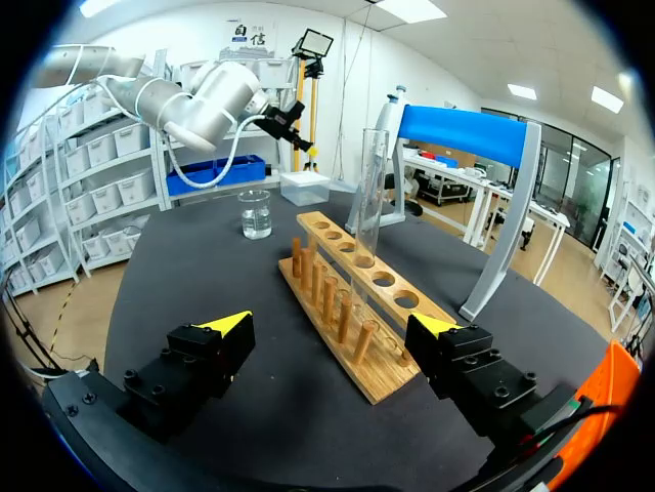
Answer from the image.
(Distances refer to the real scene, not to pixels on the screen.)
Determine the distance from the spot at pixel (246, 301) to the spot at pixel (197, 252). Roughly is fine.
~177 millimeters.

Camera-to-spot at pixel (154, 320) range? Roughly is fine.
~203 millimeters.

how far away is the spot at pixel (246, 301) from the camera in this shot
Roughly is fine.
~263 millimeters.

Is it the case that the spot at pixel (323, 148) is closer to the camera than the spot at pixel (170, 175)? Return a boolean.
False

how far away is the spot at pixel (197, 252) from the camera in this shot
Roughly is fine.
~352 millimeters.

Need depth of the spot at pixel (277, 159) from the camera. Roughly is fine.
~2225 millimeters.

